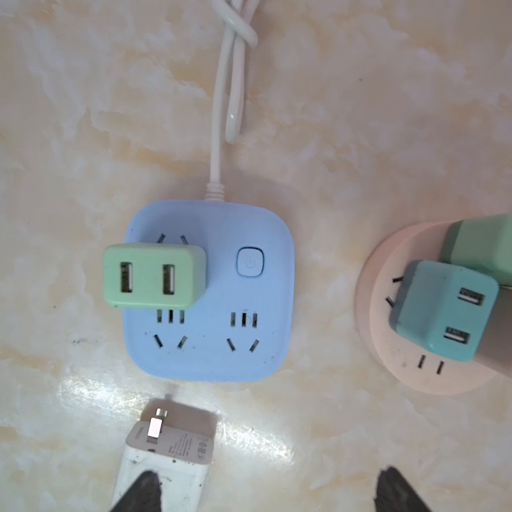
### If the pale green plug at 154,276 is dragged toward the light blue socket block at 446,297, which side of the pale green plug leads, left or right? Return JSON.
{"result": "right"}

### Cutting the photo along a vertical line between the pale green plug and the light blue socket block at 446,297, which half, right or left, would the pale green plug end up in? Return JSON.
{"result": "left"}

